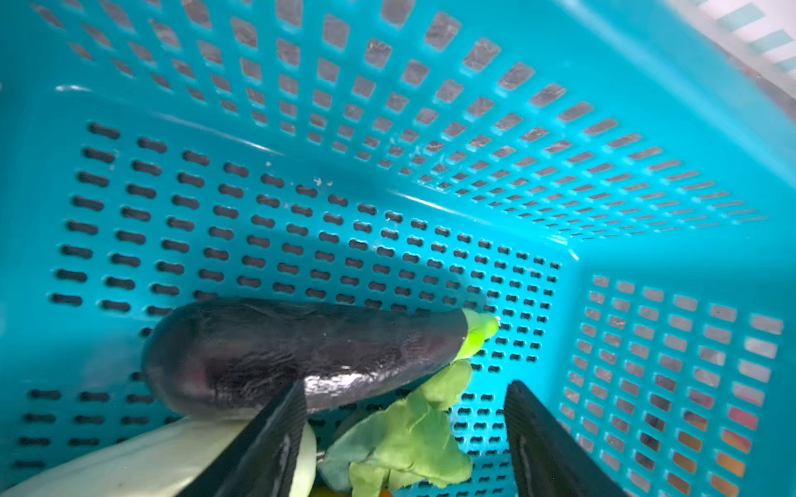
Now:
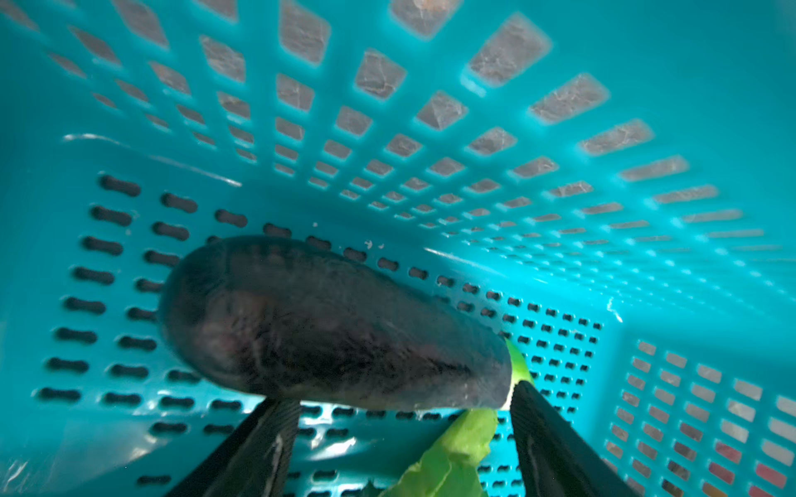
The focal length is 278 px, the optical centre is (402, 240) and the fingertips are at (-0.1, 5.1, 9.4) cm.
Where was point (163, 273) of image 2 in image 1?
[142, 202]
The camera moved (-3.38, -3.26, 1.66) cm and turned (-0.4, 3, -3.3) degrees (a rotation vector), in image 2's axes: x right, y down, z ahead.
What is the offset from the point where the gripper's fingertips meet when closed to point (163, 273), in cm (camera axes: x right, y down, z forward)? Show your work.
Same point in image 1: (142, 202)
Lens distortion: small
Corrected for the turn = (142, 202) rotated by (0.4, -3, 3.3) degrees = (116, 182)
Shift in y = 182 - 273 = -91 px
Pixels from centre = 182 - 240 = -58 px
Depth = (focal length * move down - pixels from centre * move ahead) / shift = (278 * (-3.26) - (-58) * 1.66) / (-91) = (-906.28 - (-96.28)) / (-91) = -810 / (-91) = 8.9 cm
Right of the camera = (x - centre x) * depth / focal length = (163 - 402) * 8.9 / 278 = -7.7 cm
Down from the camera = (y - centre y) * depth / focal length = (273 - 240) * 8.9 / 278 = 1.1 cm
From the fingertips = (right, down, depth) - fingertips = (-7.7, 1.1, 8.9) - (-0.1, 5.1, 9.4) = (-7.6, -4.0, -0.5) cm
Is that point where the fingertips would close? no
